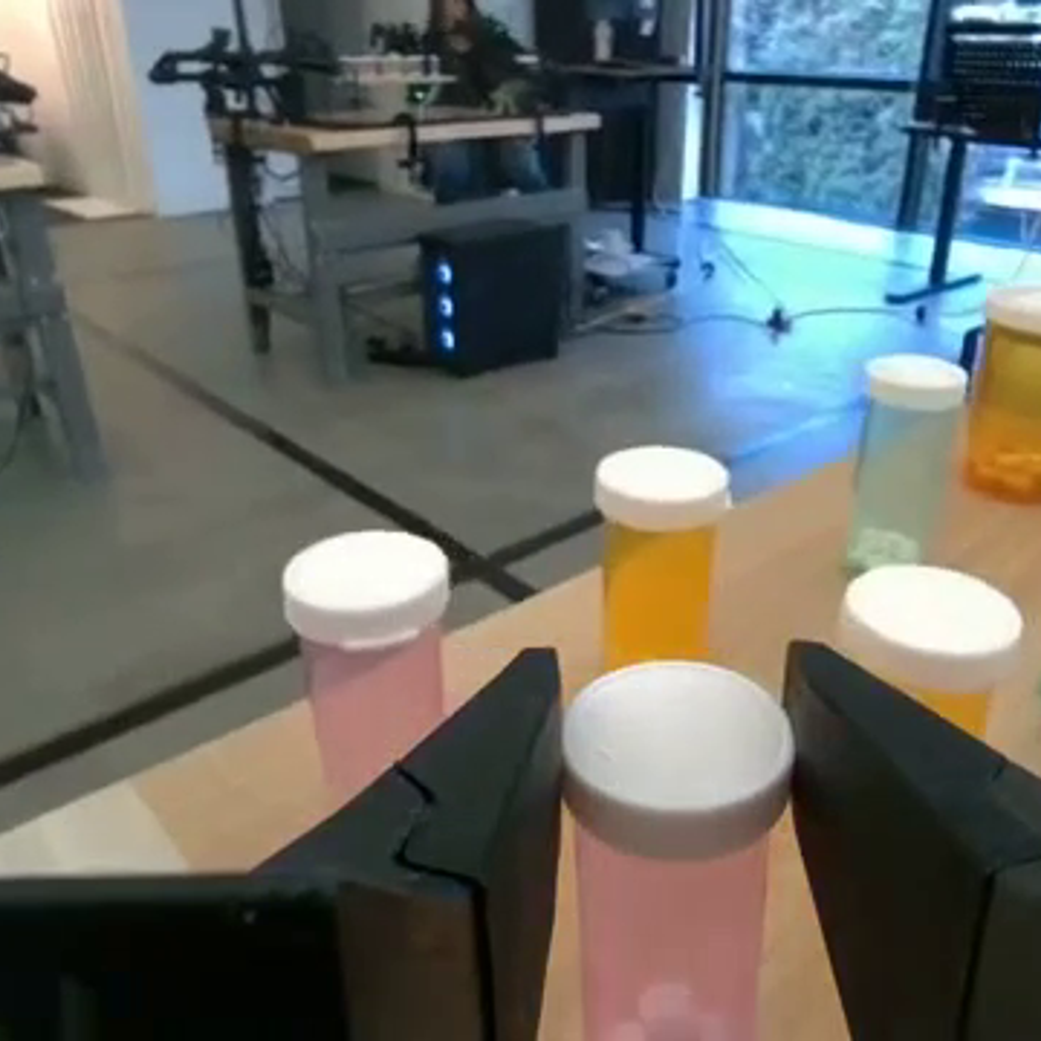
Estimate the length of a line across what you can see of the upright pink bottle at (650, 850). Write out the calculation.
Real size: about 2.1 cm
Endpoints: (576, 850), (767, 850)
Size in pixels = 767 - 576 = 191 px
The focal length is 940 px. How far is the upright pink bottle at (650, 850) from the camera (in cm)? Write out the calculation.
Depth = focal length * real size / size in pixels = 940 * 2.1 / 191 = 10.3 cm
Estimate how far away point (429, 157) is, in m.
3.299
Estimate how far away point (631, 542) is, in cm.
19.1
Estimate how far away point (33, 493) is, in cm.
246.9
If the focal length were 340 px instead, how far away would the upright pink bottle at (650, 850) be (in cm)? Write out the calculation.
Depth = focal length * real size / size in pixels = 340 * 2.1 / 191 = 3.7 cm
